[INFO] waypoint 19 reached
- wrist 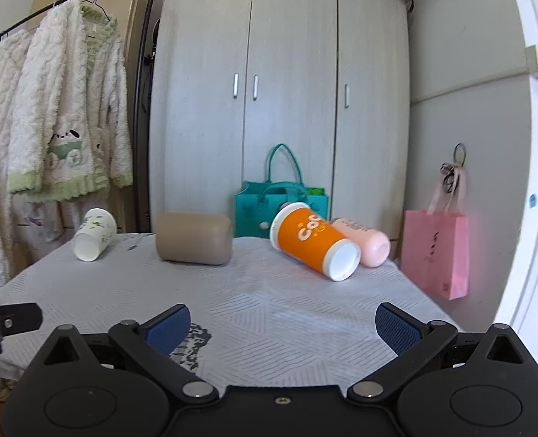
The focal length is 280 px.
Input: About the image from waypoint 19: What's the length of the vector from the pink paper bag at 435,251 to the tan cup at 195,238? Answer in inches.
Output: About 31.3 inches apart.
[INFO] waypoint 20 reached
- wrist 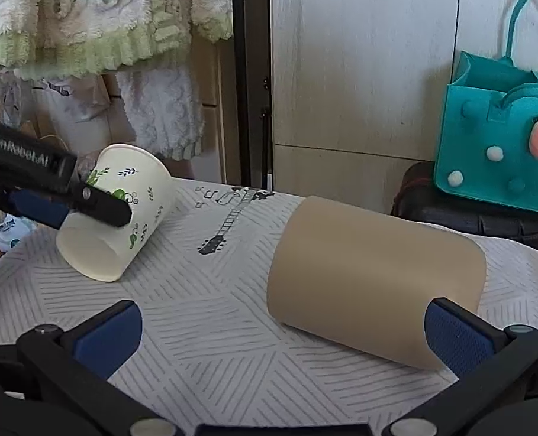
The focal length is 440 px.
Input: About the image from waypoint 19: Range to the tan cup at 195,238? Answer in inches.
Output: Approximately 15.7 inches.
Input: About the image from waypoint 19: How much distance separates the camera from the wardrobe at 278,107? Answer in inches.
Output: Its depth is about 40.4 inches.
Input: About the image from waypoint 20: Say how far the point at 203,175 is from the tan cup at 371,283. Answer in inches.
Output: My estimate is 39.5 inches.
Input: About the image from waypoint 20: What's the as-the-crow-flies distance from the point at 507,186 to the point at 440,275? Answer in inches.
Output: Around 21.3 inches, point to point.
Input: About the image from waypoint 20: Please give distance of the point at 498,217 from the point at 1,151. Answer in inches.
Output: Close to 27.5 inches.
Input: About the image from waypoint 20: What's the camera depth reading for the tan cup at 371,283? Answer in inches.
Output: About 8.1 inches.
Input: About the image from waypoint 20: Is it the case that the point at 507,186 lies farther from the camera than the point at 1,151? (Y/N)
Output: Y
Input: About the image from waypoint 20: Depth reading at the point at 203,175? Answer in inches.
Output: About 46.2 inches from the camera.
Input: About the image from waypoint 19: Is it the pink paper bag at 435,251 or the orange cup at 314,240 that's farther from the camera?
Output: I think the pink paper bag.
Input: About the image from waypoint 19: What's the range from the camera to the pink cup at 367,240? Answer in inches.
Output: Around 16.9 inches.
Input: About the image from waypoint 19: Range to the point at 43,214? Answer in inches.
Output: Looks like 39.4 inches.
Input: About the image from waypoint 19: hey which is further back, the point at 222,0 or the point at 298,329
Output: Looks like the point at 222,0.
